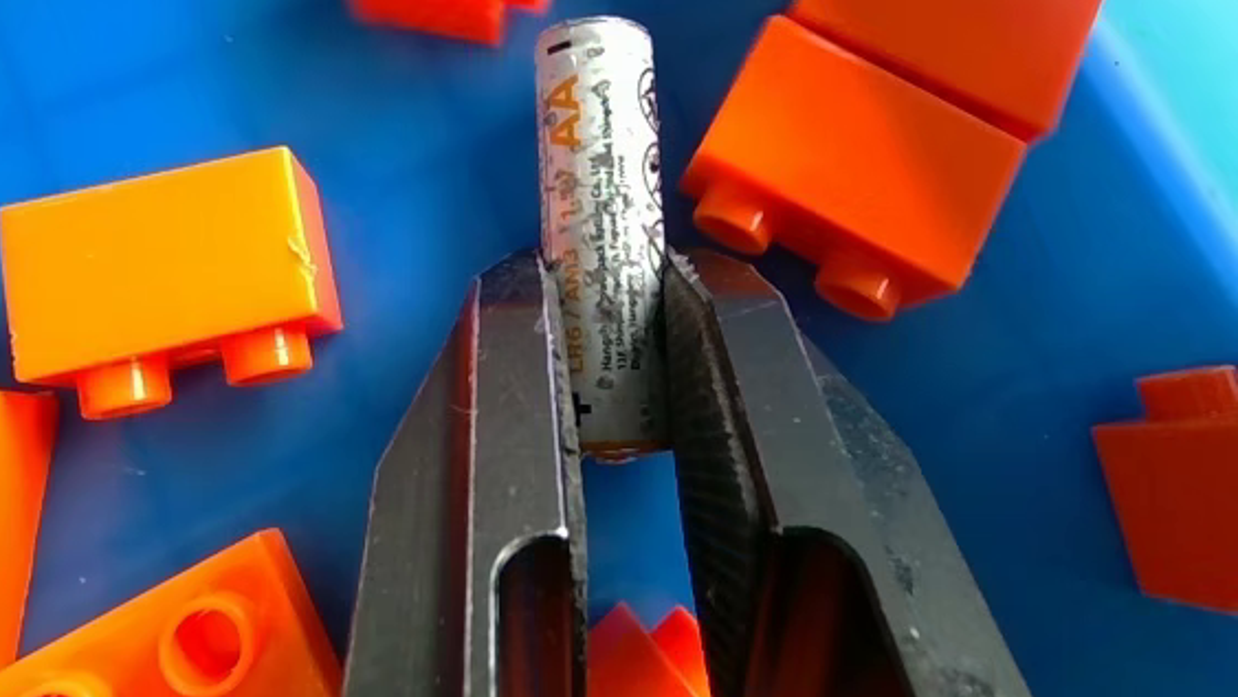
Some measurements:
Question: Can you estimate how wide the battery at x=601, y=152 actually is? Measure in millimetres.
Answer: Close to 13 mm.

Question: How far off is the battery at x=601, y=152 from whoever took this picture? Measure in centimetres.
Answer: Looks like 9.1 cm.

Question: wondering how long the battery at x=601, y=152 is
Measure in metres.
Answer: Somewhere around 0.046 m.

